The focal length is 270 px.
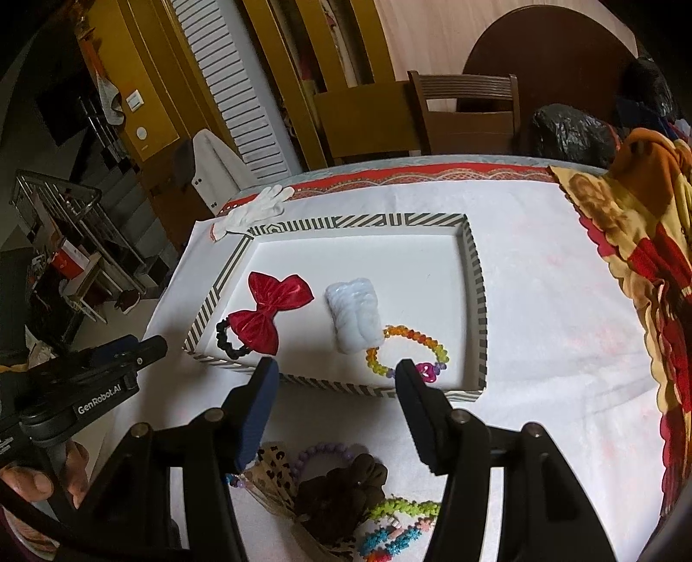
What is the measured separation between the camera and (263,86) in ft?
2.69

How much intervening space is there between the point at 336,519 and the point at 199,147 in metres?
1.12

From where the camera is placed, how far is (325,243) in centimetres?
38.5

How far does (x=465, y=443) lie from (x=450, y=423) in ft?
0.03

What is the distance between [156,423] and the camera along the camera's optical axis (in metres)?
0.27

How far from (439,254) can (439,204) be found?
0.12m

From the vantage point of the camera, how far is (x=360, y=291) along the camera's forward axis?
0.858 feet

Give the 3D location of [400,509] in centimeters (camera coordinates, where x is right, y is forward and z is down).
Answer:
(5.4, 15.9, 17.4)

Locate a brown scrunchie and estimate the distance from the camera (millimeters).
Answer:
[341, 493], 167 millimeters

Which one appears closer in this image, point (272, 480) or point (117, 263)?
point (272, 480)

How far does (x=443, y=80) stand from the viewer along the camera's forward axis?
574 mm

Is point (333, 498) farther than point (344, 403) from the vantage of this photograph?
No

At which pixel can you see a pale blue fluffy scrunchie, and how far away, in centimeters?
(355, 315), 24.5 centimeters

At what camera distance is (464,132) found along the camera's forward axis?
682 millimetres

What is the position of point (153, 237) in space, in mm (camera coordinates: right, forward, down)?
(-1725, 2055, -558)

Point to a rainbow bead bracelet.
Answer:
(406, 350)

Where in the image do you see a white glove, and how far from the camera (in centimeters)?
(255, 210), 50.5 centimeters

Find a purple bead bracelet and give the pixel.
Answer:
[318, 449]

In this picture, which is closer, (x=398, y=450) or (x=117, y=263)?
(x=398, y=450)

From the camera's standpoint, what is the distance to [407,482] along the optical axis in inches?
6.94

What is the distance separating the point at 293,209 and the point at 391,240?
0.22 metres

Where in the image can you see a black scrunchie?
(268, 311)

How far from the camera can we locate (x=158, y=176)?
0.87 meters
